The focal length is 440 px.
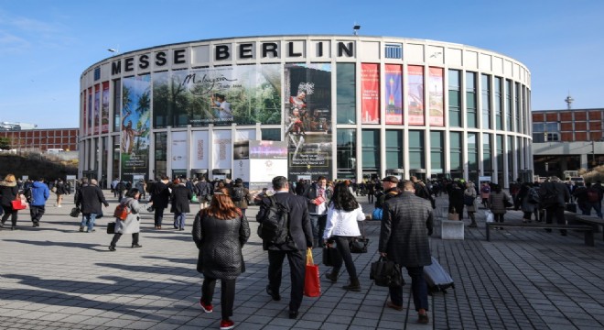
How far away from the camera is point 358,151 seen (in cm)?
4828

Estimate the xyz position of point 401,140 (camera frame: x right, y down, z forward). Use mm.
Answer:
(11216, -2739, 49688)

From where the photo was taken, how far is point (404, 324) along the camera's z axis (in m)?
4.98

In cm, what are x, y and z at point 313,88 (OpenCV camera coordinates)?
(126, -844, 4859)

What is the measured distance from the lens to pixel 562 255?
980cm

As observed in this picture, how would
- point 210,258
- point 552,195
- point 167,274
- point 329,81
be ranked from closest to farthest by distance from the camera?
1. point 210,258
2. point 167,274
3. point 552,195
4. point 329,81

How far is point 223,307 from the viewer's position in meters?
4.62

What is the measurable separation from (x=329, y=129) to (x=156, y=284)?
138 feet

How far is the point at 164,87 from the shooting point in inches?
2079

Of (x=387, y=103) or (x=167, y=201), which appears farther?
(x=387, y=103)

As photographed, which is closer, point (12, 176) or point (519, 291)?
point (519, 291)

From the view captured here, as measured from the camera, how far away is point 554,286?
689 centimetres

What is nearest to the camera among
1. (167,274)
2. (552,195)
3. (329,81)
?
(167,274)

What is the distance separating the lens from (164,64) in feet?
174

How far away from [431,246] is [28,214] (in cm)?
1869

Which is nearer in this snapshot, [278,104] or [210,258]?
[210,258]

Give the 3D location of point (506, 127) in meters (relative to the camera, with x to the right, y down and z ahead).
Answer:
(26.08, -4.73, 56.09)

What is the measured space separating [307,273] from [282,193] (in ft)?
3.85

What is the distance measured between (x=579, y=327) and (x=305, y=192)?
28.1 feet

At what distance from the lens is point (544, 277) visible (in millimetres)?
7543

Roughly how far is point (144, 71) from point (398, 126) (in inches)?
1252

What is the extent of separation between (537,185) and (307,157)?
32141mm

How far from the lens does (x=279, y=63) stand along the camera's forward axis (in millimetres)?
49094
